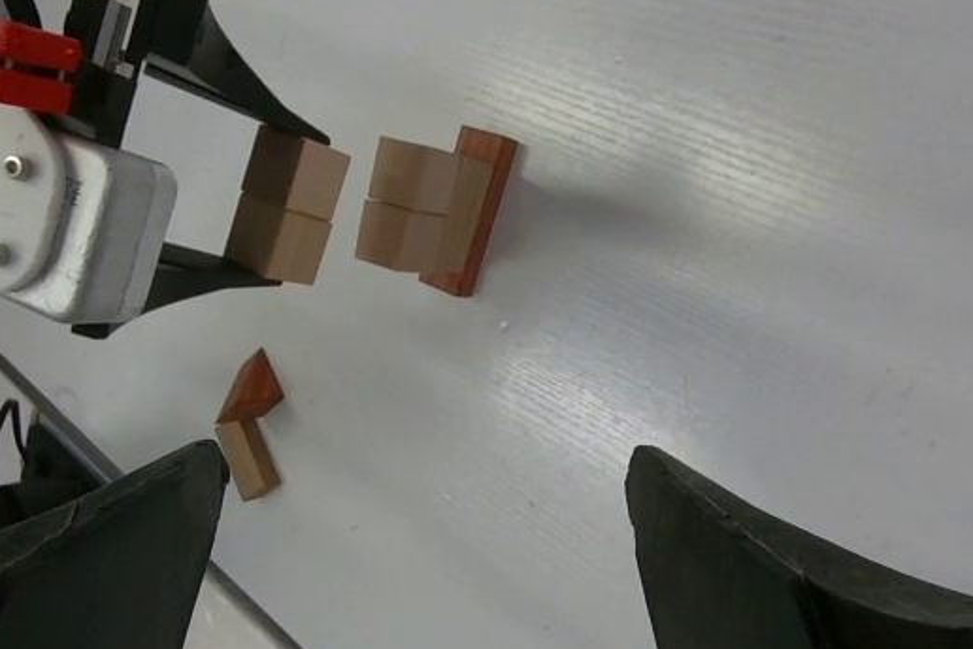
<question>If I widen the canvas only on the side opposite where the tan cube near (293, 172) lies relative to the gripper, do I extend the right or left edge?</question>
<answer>Right.</answer>
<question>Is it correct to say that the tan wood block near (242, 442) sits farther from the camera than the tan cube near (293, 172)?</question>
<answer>Yes.</answer>
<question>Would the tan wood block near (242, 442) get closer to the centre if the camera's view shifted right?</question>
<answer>No.</answer>
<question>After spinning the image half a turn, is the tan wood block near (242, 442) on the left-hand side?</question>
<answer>No.</answer>
